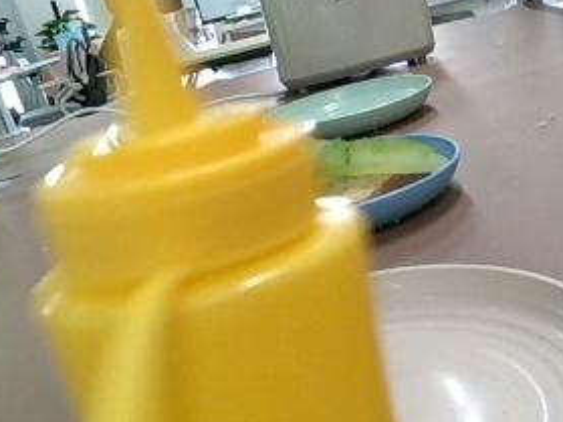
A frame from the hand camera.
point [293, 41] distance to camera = 48in
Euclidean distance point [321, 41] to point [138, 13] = 45in
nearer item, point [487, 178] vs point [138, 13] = point [138, 13]
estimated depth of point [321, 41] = 48in
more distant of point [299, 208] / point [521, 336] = point [521, 336]
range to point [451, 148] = 23in
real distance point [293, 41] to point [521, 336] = 38in
